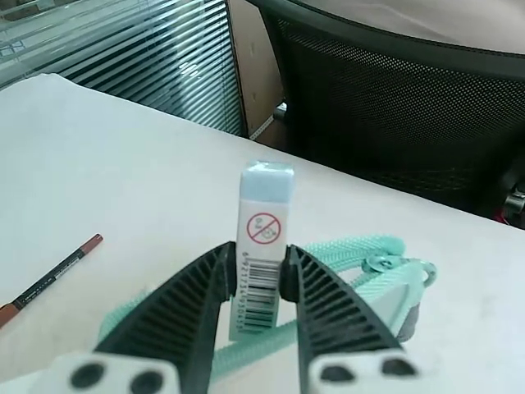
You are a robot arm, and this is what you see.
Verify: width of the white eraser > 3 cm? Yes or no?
No.
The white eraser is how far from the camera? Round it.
13 cm.
